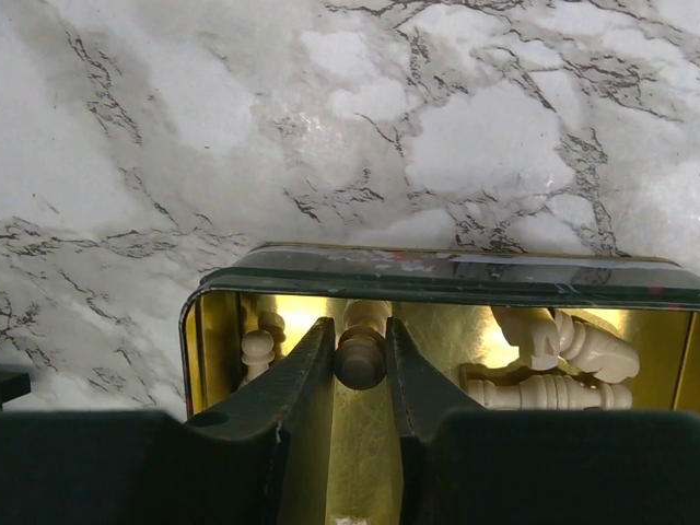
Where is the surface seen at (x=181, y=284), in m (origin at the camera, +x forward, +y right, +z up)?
(0.189, -0.065, -0.009)

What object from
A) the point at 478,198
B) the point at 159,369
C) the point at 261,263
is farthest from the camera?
the point at 159,369

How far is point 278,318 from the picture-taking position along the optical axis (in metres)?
0.184

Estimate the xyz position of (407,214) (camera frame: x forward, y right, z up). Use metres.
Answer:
(0.172, 0.021, 0.017)

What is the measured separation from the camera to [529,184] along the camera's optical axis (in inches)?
6.48

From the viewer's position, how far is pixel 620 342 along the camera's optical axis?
15.9 cm

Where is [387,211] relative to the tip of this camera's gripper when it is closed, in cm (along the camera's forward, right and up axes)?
(2.4, 1.0, 3.9)

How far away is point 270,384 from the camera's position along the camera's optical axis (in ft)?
0.301

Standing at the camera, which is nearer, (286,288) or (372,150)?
(286,288)

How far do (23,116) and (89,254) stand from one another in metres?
0.054

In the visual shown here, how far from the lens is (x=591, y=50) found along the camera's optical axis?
15.3 centimetres

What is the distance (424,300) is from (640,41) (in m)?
0.116

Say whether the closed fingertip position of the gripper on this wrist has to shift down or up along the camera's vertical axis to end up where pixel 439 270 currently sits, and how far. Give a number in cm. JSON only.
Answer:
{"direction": "up", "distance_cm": 1.8}

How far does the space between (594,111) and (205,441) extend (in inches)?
6.45

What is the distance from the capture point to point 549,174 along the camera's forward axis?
0.163m

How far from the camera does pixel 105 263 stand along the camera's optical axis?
0.625 ft

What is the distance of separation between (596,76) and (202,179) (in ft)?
0.469

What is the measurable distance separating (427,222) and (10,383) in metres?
0.175

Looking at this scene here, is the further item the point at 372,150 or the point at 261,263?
the point at 372,150

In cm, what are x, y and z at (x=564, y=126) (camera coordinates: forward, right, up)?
(15.9, 7.4, 4.7)

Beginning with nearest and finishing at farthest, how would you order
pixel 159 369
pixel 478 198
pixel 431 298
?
pixel 431 298 → pixel 478 198 → pixel 159 369

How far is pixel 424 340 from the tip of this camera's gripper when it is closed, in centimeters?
4.0

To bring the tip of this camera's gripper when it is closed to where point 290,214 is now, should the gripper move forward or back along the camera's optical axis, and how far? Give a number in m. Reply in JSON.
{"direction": "forward", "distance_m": 0.028}

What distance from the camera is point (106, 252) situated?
18.9cm

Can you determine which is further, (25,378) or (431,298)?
(25,378)

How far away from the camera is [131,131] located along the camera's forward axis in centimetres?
17.7

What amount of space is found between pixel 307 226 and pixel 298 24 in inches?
2.72
